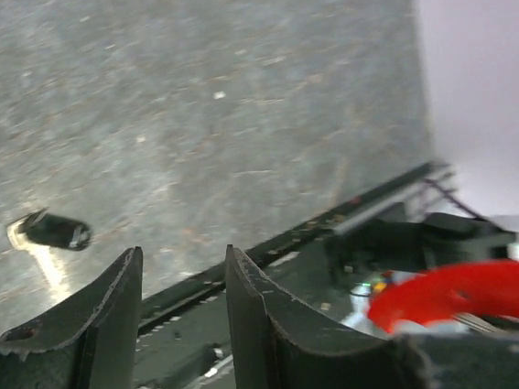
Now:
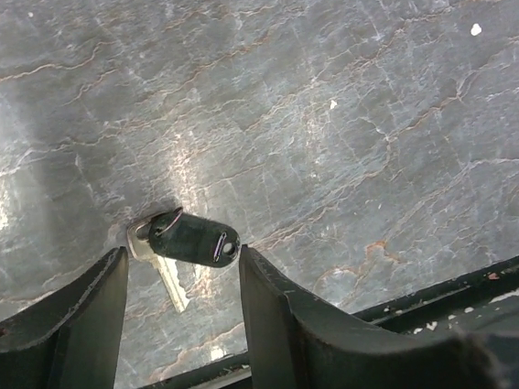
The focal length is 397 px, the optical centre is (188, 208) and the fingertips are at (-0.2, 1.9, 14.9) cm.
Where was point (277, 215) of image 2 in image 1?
[115, 213]
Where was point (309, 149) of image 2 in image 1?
[130, 168]
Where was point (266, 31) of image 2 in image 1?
[91, 95]
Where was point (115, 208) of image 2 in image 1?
out of view
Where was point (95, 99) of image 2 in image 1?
out of view
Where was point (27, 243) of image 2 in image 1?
out of view
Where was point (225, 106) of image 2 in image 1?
[70, 141]
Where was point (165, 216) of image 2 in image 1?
[36, 216]
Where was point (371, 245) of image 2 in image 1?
[183, 231]
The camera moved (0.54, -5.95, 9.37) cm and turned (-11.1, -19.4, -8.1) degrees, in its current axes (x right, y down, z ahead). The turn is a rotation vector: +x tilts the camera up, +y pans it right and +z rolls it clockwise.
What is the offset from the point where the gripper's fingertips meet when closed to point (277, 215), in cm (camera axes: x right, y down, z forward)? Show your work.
Match in image 1: (115, 213)
Lens distortion: small
Without the rotation = (115, 213) rotated by (11.1, 19.4, 8.1) degrees = (256, 134)
Parallax in y = 134 - 215 = -81 px
Pixels from centre = 134 - 208 = -74 px
Depth = (focal length × move down - pixels from centre × move ahead) / parallax = (397 × (-5.95) - (-74) × 9.37) / (-81) = (-2362.15 - (-693.38)) / (-81) = -1668.77 / (-81) = 20.6 cm
Right of the camera = (x - centre x) × depth / focal length = (277 - 188) × 20.6 / 397 = 4.6 cm
Down from the camera = (y - centre y) × depth / focal length = (215 - 208) × 20.6 / 397 = 0.4 cm
From the fingertips = (right, down, depth) - fingertips = (4.6, 0.4, 20.6) - (-0.2, 1.9, 14.9) = (4.8, -1.5, 5.7) cm
Would the fingertips close on that exact spot? no
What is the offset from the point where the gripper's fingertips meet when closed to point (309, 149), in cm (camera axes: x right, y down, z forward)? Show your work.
Match in image 1: (130, 168)
Lens distortion: small
Without the rotation = (130, 168) rotated by (11.1, 19.4, 8.1) degrees = (279, 88)
Parallax in y = 88 - 149 = -61 px
Pixels from centre = 88 - 208 = -120 px
Depth = (focal length × move down - pixels from centre × move ahead) / parallax = (397 × (-5.95) - (-120) × 9.37) / (-61) = (-2362.15 - (-1124.4)) / (-61) = -1237.75 / (-61) = 20.3 cm
Right of the camera = (x - centre x) × depth / focal length = (309 - 188) × 20.3 / 397 = 6.2 cm
Down from the camera = (y - centre y) × depth / focal length = (149 - 208) × 20.3 / 397 = -3.0 cm
From the fingertips = (right, down, depth) - fingertips = (6.2, -3.0, 20.3) - (-0.2, 1.9, 14.9) = (6.4, -4.9, 5.4) cm
Would the fingertips close on that exact spot? no
